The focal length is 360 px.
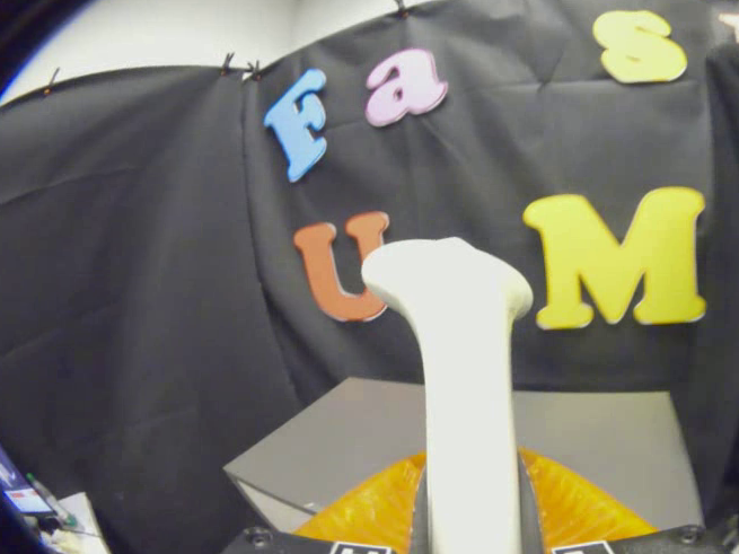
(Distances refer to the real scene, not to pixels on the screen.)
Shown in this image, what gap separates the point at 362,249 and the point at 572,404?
645 millimetres

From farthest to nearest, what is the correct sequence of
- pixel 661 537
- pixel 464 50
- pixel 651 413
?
pixel 464 50, pixel 651 413, pixel 661 537

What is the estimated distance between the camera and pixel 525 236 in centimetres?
67.4

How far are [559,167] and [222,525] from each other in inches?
55.87

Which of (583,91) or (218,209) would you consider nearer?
(583,91)

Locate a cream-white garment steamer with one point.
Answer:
(463,402)

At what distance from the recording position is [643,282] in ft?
1.79

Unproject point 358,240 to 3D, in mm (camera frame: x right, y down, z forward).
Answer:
(-31, -103, 917)

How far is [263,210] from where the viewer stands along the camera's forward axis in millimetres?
1097

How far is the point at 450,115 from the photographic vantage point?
712 millimetres

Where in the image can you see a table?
(358,431)

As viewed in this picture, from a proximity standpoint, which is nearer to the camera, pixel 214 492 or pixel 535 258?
pixel 535 258

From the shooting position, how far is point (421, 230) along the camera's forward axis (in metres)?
0.81

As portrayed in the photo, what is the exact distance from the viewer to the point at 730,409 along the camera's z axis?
0.555ft

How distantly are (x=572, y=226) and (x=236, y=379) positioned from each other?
1008 millimetres

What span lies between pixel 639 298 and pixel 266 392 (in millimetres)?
1072

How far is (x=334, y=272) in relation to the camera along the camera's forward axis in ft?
3.21

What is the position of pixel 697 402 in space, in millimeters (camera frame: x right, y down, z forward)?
(312, 141, 225)

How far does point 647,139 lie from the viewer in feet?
1.62
